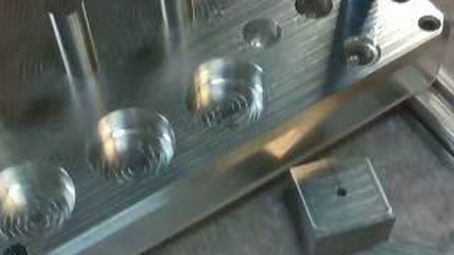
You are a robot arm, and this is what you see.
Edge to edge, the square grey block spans 4.3 cm.
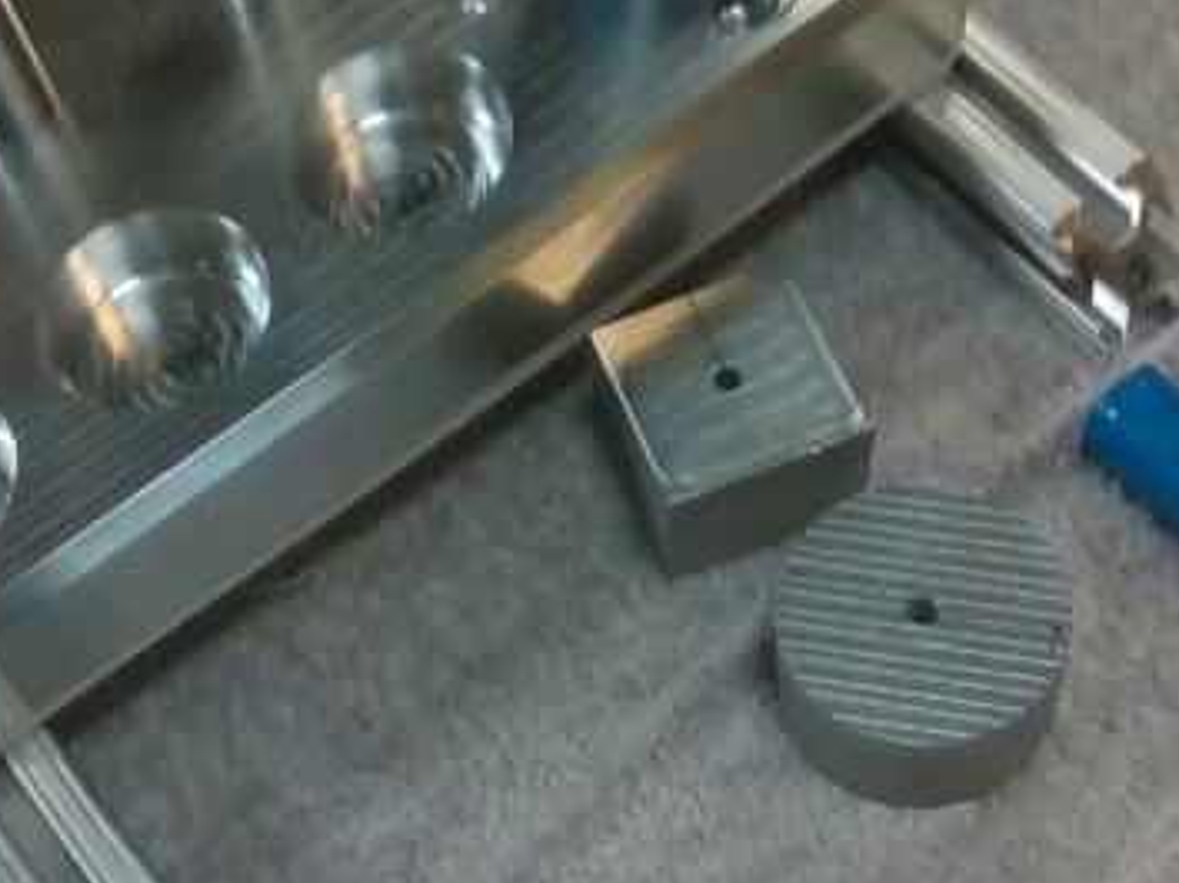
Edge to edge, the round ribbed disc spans 4.7 cm.
